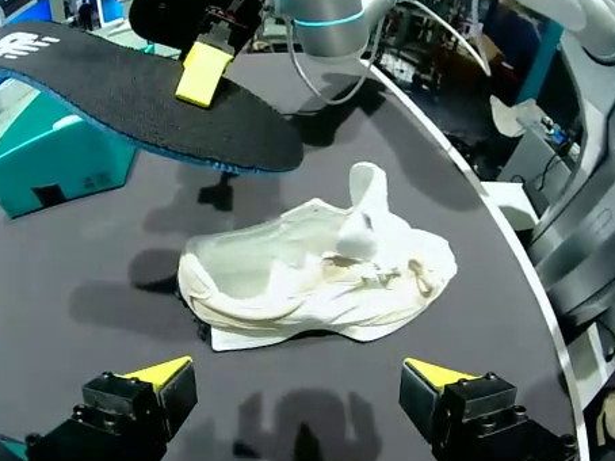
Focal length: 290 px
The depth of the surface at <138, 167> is 42.3 centimetres.
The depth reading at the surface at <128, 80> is 11.8 centimetres.
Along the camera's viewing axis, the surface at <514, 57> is 299.2 centimetres out.
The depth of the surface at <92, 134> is 30.5 centimetres.
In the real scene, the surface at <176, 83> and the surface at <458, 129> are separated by 253.2 centimetres, point to point.
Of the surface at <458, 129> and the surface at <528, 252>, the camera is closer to the surface at <528, 252>.
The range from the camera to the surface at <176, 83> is 14.0 centimetres.
